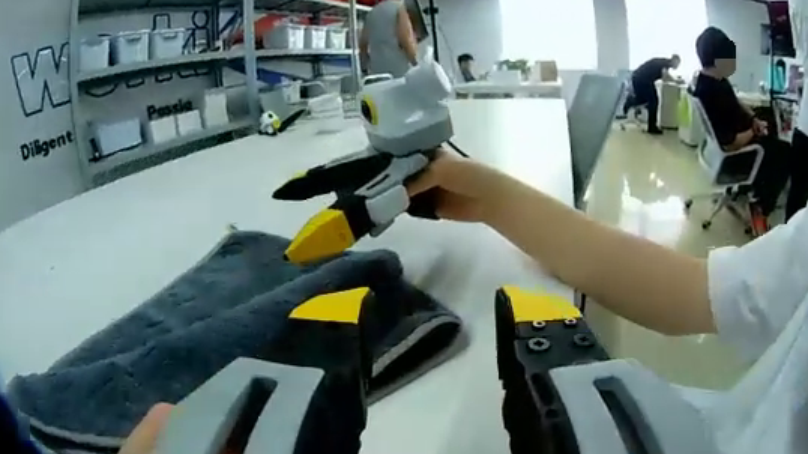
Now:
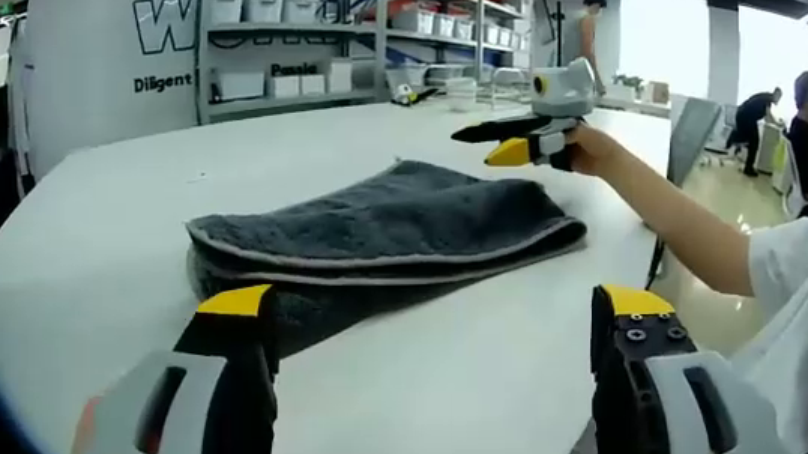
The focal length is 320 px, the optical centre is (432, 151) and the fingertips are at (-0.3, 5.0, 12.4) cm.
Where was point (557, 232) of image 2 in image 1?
[418, 344]
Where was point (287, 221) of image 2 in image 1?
[77, 379]
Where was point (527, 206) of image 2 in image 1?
[375, 305]
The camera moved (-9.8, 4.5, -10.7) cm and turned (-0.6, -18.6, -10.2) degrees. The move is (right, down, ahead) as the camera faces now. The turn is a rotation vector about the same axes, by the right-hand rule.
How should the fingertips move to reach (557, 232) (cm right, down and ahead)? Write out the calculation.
Same point in image 1: (418, 344)
Lens distortion: large, but it has little effect on this depth
Without the rotation = (418, 344) rotated by (0.6, 18.6, 10.2) degrees = (488, 347)
Parallax in y = 347 - 232 = 115 px
Pixels from centre = 347 - 151 = 196 px
Depth = (focal length * move down - pixels from centre * move ahead) / parallax = (320 * 4.5 - 196 * (-10.7)) / 115 = (1440 - (-2097.2)) / 115 = 3537.2 / 115 = 30.8 cm
Right of the camera: about 13.1 cm
Down from the camera: about 8.4 cm
Offset = (right, down, depth) - fingertips = (13.1, 8.4, 30.8) - (-0.3, 5.0, 12.4) = (13.4, 3.4, 18.4) cm
Between the fingers? no
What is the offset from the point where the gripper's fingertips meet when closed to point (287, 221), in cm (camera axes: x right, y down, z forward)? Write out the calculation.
Same point in image 1: (77, 379)
Lens distortion: too large to triangulate
Estimated depth: about 22.9 cm
Right of the camera: about -11.5 cm
Down from the camera: about 5.5 cm
Offset = (right, down, depth) - fingertips = (-11.5, 5.5, 22.9) - (-0.3, 5.0, 12.4) = (-11.2, 0.5, 10.5) cm
Between the fingers? no
